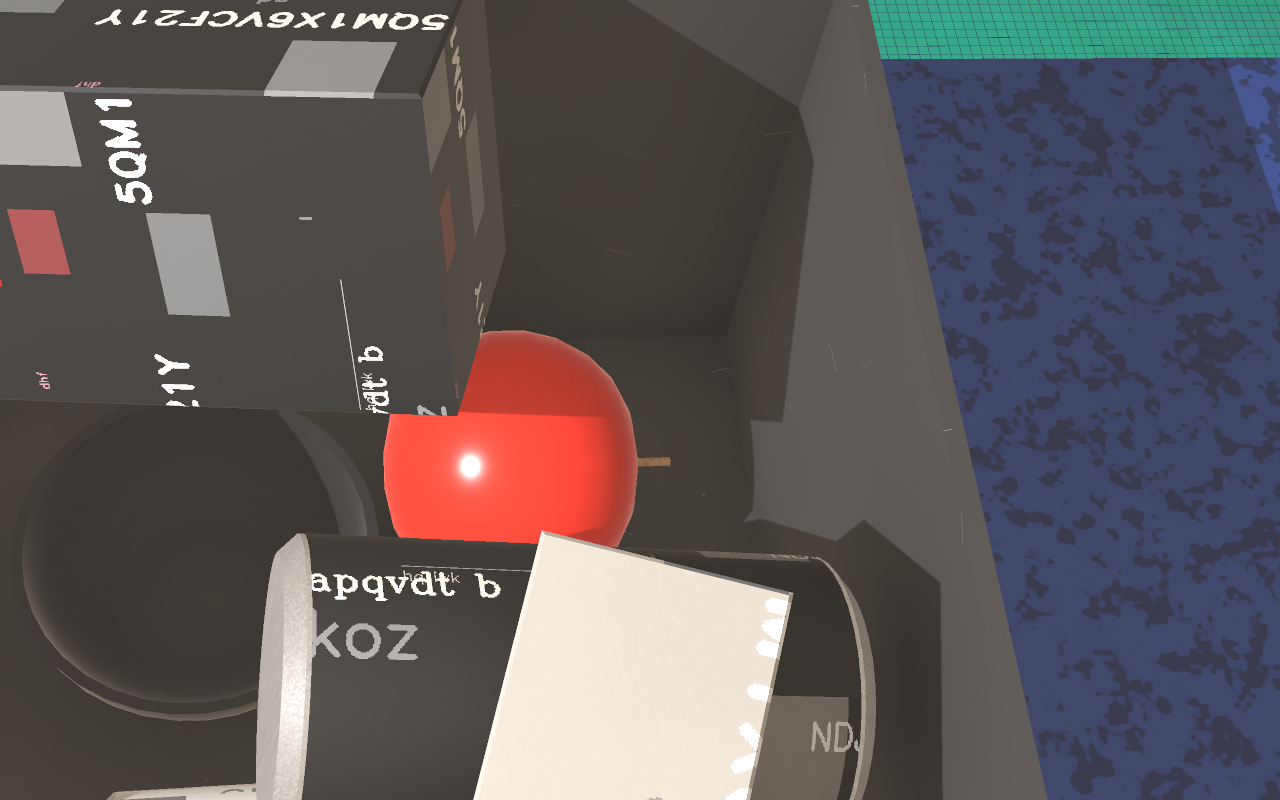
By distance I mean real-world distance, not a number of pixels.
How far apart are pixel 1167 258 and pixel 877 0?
1235mm

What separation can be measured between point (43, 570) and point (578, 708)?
0.22 metres

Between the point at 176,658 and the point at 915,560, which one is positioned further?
the point at 176,658

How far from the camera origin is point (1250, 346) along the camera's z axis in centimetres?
60.9

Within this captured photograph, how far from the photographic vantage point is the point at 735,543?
54.2cm

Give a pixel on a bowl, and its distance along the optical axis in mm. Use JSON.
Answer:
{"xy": [174, 549], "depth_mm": 512}

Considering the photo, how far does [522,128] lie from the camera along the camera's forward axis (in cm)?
47.7

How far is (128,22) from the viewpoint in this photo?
369 mm

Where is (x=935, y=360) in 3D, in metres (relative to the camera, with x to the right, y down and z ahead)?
(0.063, -0.008, 0.382)

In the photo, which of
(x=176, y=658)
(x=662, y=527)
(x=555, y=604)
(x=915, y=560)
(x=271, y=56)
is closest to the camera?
(x=555, y=604)

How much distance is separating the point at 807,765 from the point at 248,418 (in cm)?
21.4

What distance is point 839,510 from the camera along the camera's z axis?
452 millimetres

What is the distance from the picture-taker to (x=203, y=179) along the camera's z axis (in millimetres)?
355

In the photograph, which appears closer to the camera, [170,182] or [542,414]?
[170,182]

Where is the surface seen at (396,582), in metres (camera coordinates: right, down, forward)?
(-0.048, 0.036, 0.352)

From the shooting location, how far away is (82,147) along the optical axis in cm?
35.3

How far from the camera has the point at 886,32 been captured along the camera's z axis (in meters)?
1.78

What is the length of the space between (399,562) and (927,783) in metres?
0.13
